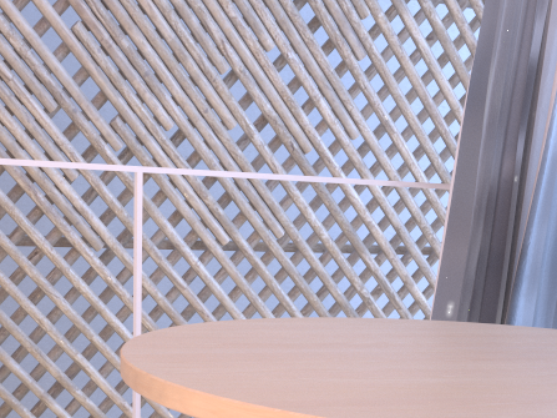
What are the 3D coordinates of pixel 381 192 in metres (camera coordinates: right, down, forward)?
(0.34, -0.04, 3.72)

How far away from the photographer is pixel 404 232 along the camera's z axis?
377 cm

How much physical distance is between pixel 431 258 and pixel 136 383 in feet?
10.6

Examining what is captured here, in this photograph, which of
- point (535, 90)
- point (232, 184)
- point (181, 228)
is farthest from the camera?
point (181, 228)

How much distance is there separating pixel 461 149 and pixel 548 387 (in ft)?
3.02

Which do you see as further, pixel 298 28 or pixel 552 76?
pixel 298 28

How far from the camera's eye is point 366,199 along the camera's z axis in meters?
4.97

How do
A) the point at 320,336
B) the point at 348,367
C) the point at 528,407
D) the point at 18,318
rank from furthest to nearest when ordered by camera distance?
the point at 18,318 > the point at 320,336 > the point at 348,367 > the point at 528,407

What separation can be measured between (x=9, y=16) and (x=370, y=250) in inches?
55.5

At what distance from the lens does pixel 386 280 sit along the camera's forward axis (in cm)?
375

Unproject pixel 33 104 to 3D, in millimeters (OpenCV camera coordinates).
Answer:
(-678, -268, 3141)

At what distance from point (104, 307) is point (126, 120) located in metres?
0.52

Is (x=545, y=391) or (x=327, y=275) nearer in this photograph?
(x=545, y=391)

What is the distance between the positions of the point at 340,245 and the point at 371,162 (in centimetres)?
130

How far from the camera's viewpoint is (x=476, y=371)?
82cm

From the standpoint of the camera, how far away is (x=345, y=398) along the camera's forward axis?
2.20 ft

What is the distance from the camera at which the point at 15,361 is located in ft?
10.2

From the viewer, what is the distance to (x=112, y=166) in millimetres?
1560

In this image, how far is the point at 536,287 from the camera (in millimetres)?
1676

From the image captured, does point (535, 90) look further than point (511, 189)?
Yes

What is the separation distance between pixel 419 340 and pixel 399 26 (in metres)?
4.10

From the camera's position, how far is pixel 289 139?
3539 millimetres

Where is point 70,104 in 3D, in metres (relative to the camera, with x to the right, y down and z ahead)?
(-0.58, -0.27, 3.20)
